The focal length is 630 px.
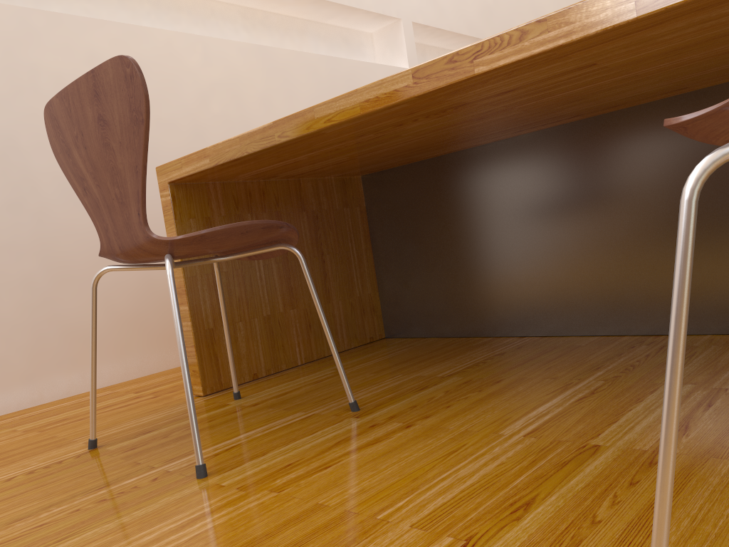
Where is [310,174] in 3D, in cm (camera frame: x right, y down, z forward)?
(-16, -30, 189)

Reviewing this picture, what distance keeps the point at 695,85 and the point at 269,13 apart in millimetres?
2124

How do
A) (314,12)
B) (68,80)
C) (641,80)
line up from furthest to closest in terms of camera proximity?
(314,12)
(68,80)
(641,80)

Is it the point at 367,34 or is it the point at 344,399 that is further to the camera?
the point at 367,34

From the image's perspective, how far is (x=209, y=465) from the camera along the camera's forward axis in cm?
106

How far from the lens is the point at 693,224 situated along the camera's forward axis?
1.52 feet

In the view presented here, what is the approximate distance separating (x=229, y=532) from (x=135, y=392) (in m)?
1.18

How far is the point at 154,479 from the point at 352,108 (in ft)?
2.37

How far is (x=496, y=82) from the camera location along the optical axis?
3.40ft

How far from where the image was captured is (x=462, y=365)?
5.06ft

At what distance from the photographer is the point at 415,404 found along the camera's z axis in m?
1.25

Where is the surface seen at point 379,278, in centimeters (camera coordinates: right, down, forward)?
(5, 2, 214)

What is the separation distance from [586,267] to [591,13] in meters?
0.91

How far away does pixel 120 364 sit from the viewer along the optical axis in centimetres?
208

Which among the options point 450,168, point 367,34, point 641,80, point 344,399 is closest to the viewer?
point 641,80

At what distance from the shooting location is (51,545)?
32.7 inches

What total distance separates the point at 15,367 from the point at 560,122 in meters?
1.67

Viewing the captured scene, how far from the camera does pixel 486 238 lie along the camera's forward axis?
184 centimetres

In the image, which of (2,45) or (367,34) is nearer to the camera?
(2,45)

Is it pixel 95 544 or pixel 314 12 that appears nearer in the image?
pixel 95 544

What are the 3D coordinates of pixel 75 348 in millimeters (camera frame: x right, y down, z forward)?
(-906, 235, 1976)

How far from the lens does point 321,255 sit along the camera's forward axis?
197 cm

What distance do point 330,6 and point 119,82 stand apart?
2200 mm
